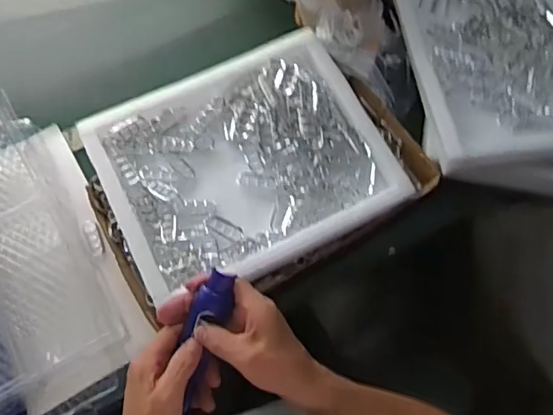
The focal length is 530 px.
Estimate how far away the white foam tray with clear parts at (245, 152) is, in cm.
69.0
